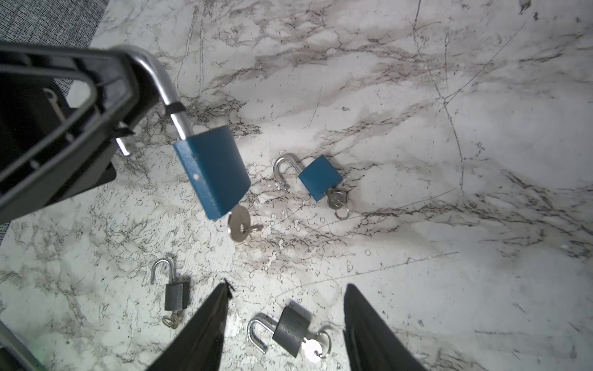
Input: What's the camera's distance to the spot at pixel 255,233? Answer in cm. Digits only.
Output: 25.1
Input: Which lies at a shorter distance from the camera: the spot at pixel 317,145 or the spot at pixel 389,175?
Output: spot at pixel 389,175
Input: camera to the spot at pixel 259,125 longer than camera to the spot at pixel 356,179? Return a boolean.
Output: true
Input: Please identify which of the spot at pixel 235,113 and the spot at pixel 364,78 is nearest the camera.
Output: spot at pixel 364,78
